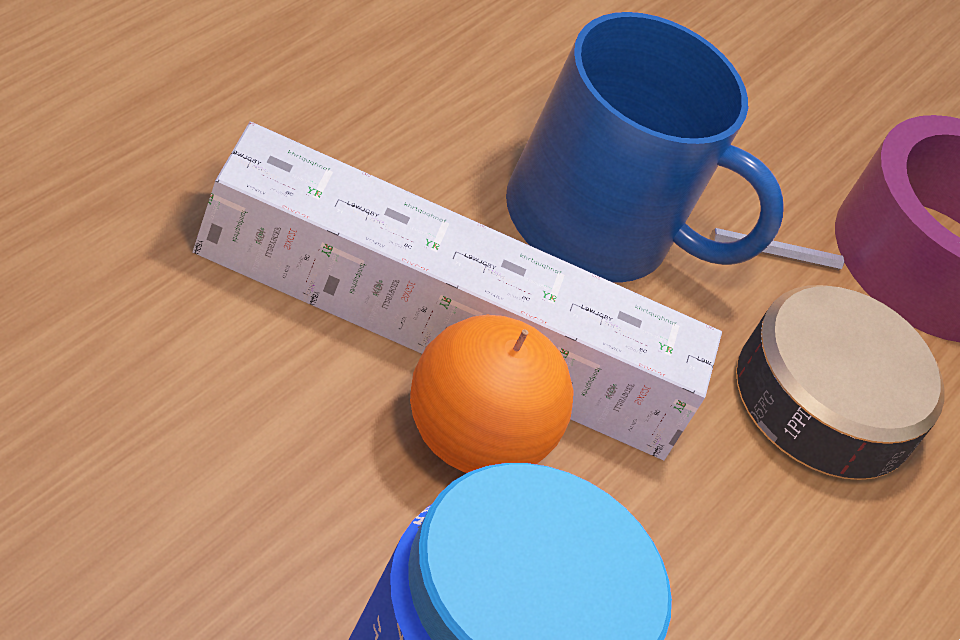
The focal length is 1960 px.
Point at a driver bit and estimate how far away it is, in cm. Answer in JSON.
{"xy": [787, 251], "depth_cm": 90.6}
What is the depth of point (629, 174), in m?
0.813
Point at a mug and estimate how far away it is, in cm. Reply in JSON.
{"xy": [626, 170], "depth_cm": 81.2}
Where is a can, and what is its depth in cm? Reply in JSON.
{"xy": [840, 382], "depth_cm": 81.6}
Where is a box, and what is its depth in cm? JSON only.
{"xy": [449, 279], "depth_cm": 76.9}
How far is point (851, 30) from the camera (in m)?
1.049
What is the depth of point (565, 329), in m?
0.772
